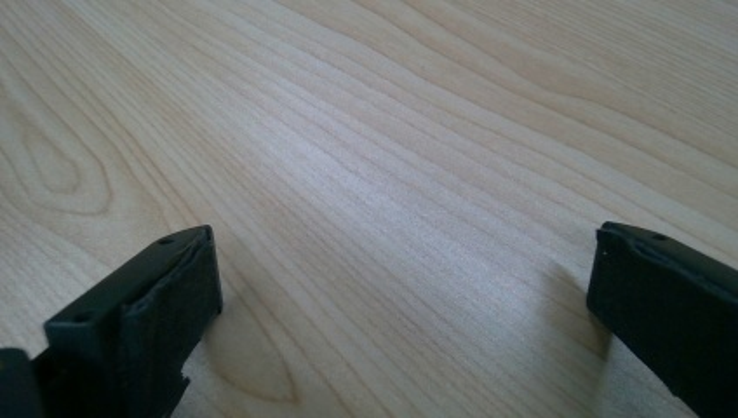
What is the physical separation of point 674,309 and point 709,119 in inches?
3.69

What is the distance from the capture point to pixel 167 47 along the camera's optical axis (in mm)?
136

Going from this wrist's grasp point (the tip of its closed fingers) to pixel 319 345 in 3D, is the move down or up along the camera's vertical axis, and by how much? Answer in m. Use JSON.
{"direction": "down", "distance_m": 0.024}

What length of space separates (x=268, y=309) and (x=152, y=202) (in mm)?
47

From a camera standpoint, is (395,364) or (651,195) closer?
(395,364)

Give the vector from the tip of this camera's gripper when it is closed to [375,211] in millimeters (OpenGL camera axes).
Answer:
(-7, 8, 6)

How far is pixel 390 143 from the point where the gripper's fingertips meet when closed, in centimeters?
2.9

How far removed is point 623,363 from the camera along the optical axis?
0.09 m

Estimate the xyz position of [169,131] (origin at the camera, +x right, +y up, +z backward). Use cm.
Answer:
(-6.2, 2.5, -11.9)

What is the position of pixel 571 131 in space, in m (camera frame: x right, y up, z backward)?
(0.065, 0.025, -0.120)

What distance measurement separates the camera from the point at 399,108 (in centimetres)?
12.3

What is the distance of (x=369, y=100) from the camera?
0.12 metres

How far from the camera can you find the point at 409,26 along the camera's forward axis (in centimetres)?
14.1

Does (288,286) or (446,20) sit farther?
(446,20)

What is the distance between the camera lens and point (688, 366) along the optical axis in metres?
0.06

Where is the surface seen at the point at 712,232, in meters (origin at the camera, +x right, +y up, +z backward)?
(0.096, -0.006, -0.104)

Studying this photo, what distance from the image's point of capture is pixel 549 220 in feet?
0.35

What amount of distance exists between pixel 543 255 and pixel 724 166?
6.8 centimetres

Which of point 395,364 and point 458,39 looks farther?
point 458,39

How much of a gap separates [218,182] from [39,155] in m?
0.06

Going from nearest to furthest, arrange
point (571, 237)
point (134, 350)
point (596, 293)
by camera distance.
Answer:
point (134, 350) → point (596, 293) → point (571, 237)

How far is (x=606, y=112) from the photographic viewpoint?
123mm

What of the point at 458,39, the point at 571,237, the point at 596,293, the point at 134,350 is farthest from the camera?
the point at 458,39

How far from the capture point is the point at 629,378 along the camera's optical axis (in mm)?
87

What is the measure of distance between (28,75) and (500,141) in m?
0.16

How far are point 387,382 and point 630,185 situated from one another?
9.0cm

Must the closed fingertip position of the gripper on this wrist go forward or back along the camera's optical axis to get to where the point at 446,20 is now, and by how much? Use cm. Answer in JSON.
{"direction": "forward", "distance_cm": 3.1}
